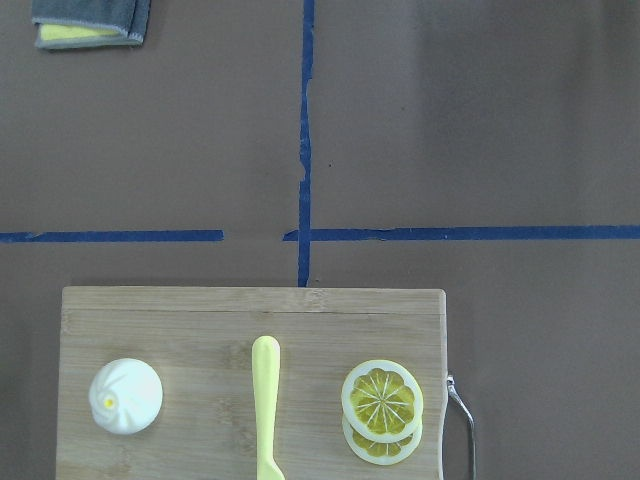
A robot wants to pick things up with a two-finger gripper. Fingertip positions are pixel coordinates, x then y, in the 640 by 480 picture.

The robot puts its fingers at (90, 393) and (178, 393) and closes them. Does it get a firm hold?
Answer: Yes

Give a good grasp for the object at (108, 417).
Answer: [[118, 345], [147, 441]]

